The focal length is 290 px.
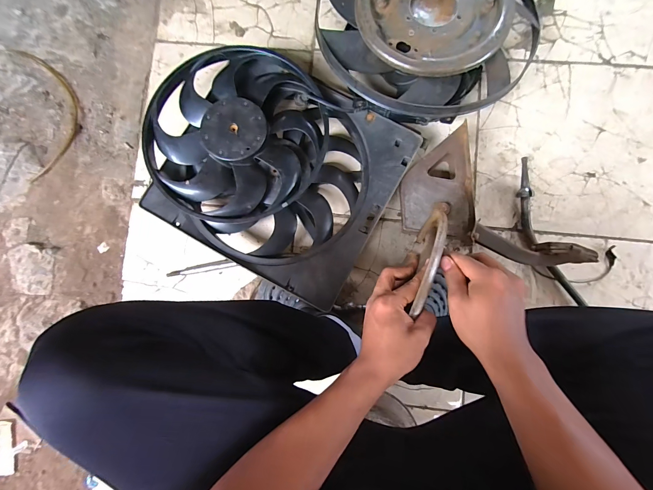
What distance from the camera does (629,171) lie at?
63.5 centimetres

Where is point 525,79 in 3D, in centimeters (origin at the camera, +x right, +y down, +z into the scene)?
(45.2, -37.6, 66.1)

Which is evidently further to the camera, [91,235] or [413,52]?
[91,235]

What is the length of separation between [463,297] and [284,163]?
1.390 ft

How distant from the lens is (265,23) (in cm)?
67.9

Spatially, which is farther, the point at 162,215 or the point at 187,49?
the point at 187,49

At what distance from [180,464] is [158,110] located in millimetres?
604

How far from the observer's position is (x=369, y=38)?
0.548m

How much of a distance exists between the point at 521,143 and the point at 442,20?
31.0 centimetres

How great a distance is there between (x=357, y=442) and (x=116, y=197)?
69.9 centimetres

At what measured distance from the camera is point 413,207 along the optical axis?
604 millimetres

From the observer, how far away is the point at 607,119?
643 millimetres

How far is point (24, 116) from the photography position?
2.194ft

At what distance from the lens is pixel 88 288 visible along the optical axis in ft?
2.153

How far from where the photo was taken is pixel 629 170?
0.636 meters

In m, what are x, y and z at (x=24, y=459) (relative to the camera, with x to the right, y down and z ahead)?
(-0.649, 0.463, 0.627)

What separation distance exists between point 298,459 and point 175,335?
0.572 feet

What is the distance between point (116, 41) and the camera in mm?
652

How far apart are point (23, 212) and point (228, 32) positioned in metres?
0.623

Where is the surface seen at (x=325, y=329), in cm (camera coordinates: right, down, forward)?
(-0.1, 15.5, 53.3)
